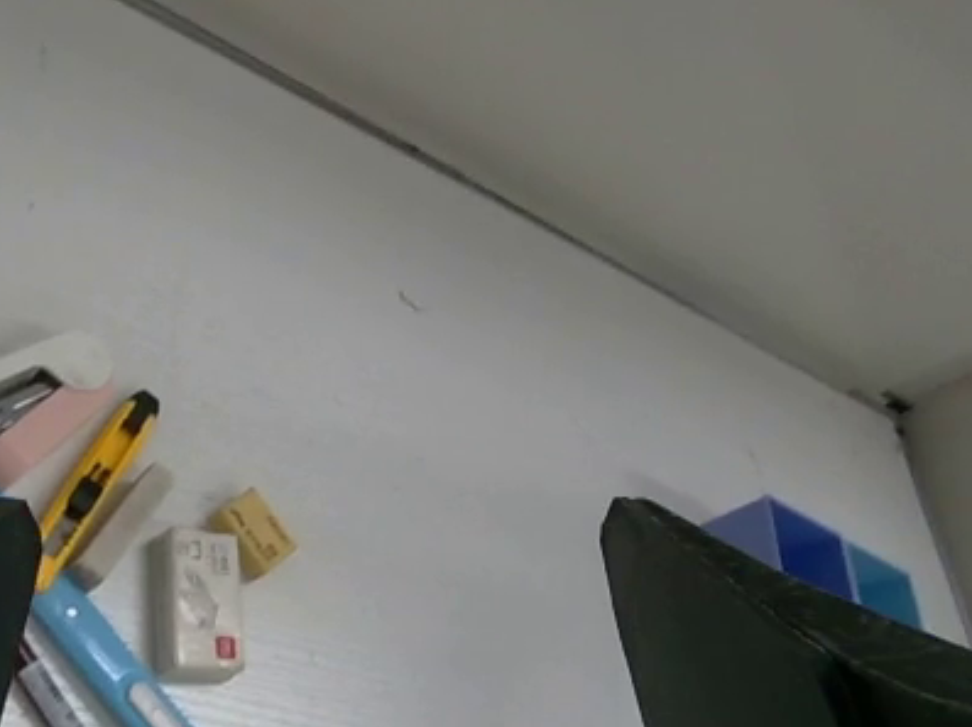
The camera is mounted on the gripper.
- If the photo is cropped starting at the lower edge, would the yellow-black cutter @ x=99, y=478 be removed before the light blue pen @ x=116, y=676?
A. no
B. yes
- A
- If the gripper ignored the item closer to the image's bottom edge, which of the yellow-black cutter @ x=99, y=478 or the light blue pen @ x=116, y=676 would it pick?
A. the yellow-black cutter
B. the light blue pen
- A
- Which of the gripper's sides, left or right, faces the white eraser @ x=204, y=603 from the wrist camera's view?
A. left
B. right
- A
